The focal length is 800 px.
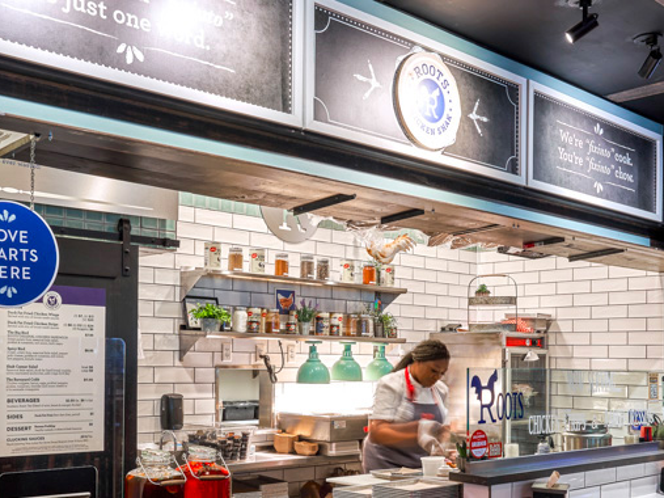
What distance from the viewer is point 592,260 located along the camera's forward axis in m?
5.17

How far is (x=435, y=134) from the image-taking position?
351 centimetres

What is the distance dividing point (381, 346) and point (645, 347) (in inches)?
96.1

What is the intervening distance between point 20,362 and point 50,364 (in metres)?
0.16

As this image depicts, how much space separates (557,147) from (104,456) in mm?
2996

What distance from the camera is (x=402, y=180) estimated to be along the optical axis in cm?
341

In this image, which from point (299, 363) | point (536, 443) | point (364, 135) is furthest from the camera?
point (299, 363)

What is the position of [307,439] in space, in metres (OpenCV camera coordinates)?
(-0.22, 1.69, 7.12)

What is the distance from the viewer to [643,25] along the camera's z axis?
3.59 m

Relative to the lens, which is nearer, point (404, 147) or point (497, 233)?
point (404, 147)

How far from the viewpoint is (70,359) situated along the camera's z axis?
4.43m

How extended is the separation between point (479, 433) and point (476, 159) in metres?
1.24

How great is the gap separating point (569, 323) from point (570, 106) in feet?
13.2

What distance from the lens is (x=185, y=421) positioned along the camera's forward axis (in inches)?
264

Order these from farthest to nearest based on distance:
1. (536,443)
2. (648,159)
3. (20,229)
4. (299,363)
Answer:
1. (299,363)
2. (648,159)
3. (536,443)
4. (20,229)

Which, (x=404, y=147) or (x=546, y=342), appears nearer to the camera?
(x=404, y=147)

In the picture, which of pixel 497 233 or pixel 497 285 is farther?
pixel 497 285

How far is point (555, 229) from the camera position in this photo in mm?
4280

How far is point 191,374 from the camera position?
22.3ft

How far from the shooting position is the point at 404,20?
3.45 m

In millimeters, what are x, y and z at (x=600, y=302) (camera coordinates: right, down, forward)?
(2541, 502, 7633)

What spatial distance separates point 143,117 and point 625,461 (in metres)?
3.11

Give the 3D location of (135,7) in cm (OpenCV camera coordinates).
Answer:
(-63, -77, 256)
